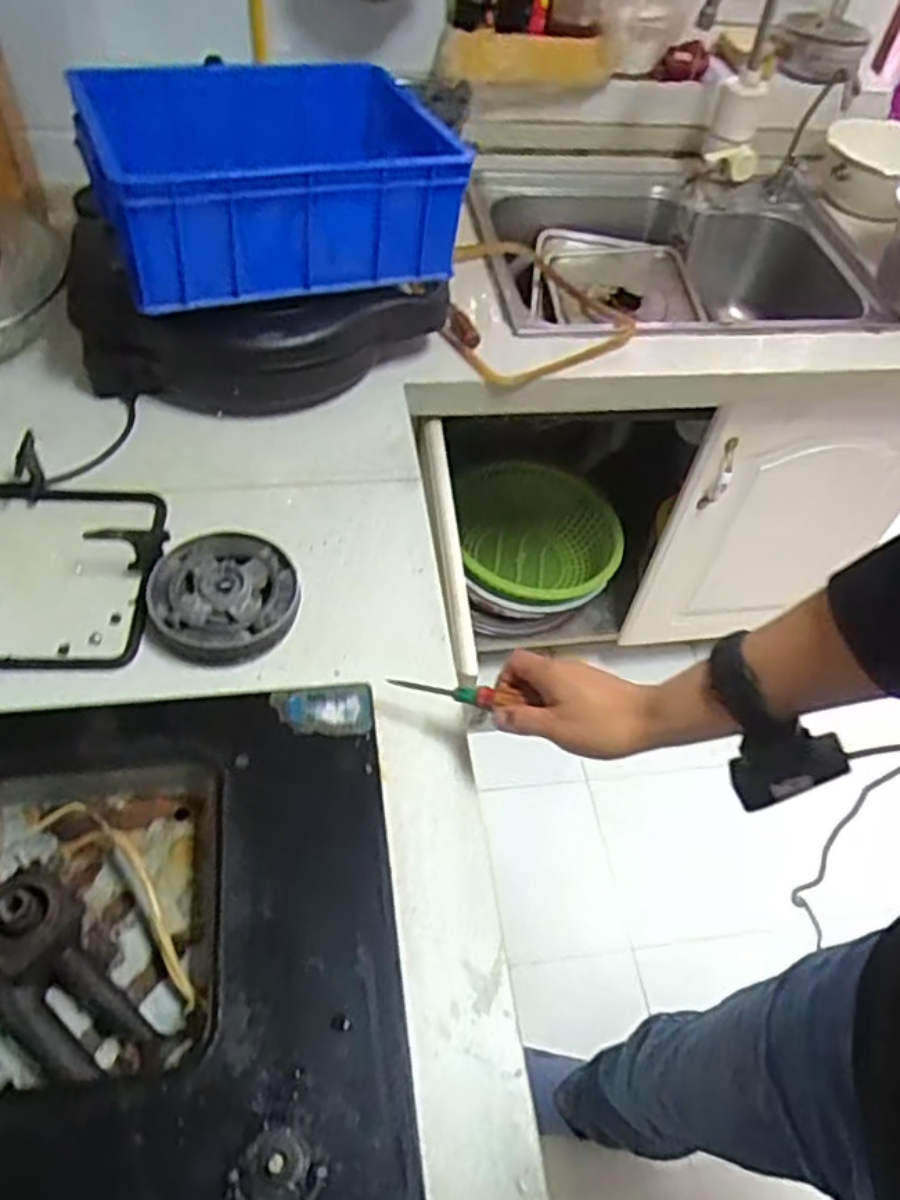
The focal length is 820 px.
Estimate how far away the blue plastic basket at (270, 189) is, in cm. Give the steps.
Edges: (88, 176), (474, 160)
Physical span ≈ 39.3 cm
Apparent span = √((474 - 88)² + (176 - 160)²) = 386 px
Depth = focal length × physical span / apparent span = 820 × 39.3 / 386 = 83.5 cm
